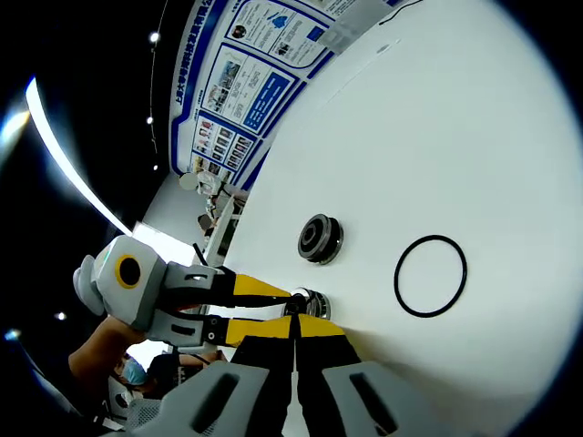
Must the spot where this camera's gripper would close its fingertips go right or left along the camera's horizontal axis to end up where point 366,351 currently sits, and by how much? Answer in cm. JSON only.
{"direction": "right", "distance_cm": 3.7}

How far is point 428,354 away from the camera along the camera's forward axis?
5.9 cm

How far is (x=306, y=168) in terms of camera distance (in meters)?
0.315

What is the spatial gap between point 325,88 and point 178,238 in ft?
13.619

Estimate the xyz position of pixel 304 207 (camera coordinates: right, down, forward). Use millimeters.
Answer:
(12, -24, 253)

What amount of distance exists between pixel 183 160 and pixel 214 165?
0.783m

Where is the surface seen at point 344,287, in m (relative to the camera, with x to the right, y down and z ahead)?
(0.036, 0.045, 0.132)

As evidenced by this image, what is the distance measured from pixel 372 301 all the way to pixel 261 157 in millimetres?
3227

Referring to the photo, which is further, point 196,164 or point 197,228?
point 197,228

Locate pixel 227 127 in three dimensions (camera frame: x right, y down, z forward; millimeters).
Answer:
(-1038, -1504, 2539)

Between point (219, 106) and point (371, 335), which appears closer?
point (371, 335)

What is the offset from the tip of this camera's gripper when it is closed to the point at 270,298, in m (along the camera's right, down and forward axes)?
(-0.024, -0.005, 0.018)

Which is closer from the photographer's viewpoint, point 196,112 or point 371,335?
point 371,335

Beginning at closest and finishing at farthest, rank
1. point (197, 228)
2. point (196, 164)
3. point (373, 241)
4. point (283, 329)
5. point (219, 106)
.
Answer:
point (283, 329) → point (373, 241) → point (219, 106) → point (196, 164) → point (197, 228)

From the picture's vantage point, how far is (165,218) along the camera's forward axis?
3.569m

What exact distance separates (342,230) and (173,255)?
430.9 centimetres

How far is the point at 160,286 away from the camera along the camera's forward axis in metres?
0.136

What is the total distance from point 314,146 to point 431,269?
0.990ft

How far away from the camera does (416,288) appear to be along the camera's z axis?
0.084 m

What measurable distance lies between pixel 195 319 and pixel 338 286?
0.385 feet

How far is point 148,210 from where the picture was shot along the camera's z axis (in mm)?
3417

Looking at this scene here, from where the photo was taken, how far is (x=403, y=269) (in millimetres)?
97

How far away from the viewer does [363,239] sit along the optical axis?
13.7 cm

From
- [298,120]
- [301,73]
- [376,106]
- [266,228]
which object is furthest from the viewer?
[301,73]

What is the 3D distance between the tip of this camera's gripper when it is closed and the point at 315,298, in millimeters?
17

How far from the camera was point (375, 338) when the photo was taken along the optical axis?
0.090 m

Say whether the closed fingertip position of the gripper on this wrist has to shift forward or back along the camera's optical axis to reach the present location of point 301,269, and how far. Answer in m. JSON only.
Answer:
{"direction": "forward", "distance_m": 0.068}
